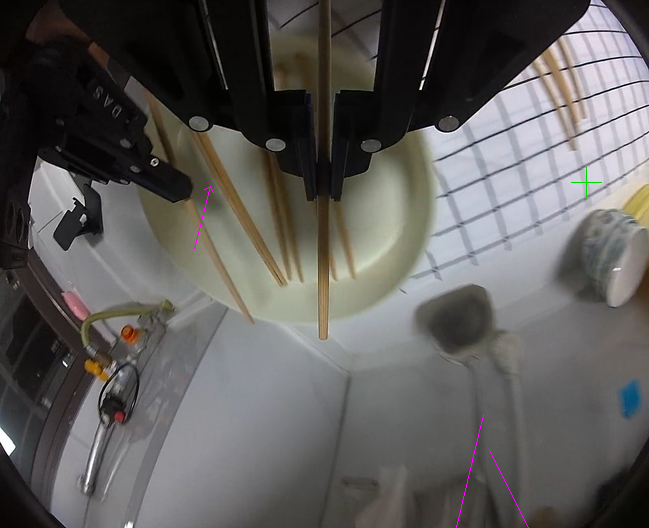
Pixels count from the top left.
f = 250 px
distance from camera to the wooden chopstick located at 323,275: 154 mm
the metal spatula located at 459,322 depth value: 268 mm
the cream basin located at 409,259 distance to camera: 211 mm
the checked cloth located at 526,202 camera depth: 206 mm
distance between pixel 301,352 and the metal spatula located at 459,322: 237 mm
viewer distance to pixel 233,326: 293 mm
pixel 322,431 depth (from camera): 322 mm
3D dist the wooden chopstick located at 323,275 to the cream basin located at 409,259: 95 mm
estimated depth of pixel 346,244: 268 mm
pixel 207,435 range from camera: 194 mm
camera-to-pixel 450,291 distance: 309 mm
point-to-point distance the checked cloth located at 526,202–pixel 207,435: 434 mm
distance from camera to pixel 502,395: 225 mm
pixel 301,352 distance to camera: 370 mm
